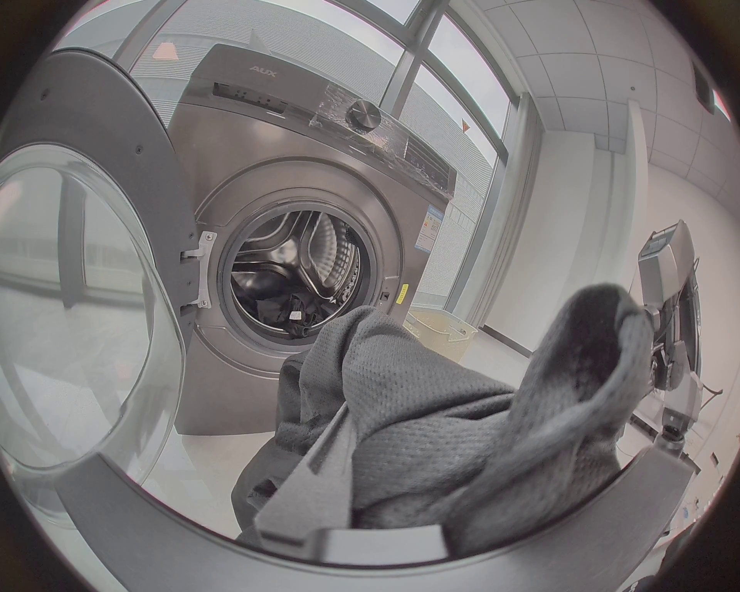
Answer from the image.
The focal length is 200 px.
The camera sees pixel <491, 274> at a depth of 186.6 centimetres.
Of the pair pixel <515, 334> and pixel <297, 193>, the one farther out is pixel <515, 334>.
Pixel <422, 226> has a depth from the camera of 45.4 centimetres.
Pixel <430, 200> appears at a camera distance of 43.5 centimetres.
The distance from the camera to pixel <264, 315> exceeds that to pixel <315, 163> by 19.1 centimetres.
